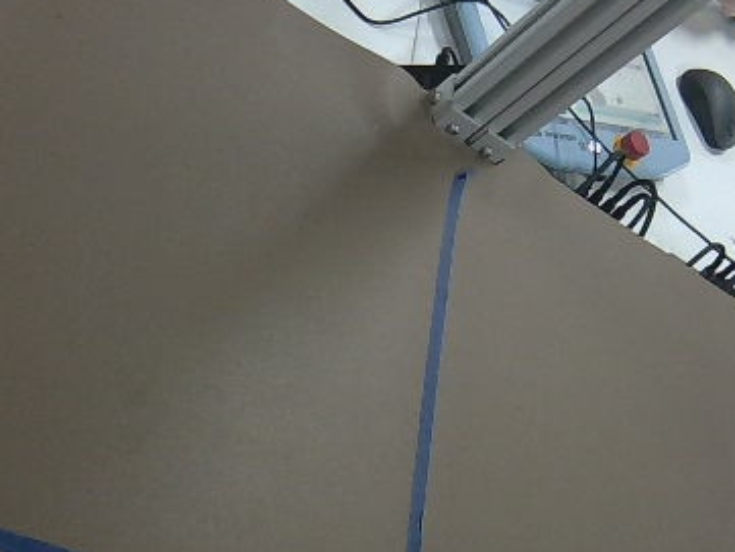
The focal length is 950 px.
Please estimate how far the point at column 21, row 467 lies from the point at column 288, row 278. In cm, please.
19.2 cm

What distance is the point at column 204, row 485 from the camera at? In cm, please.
46.3 cm

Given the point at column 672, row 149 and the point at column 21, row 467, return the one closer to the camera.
the point at column 21, row 467

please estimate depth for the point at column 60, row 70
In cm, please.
52.0 cm

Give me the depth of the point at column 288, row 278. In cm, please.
55.1 cm

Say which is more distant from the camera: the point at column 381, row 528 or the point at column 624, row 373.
the point at column 624, row 373

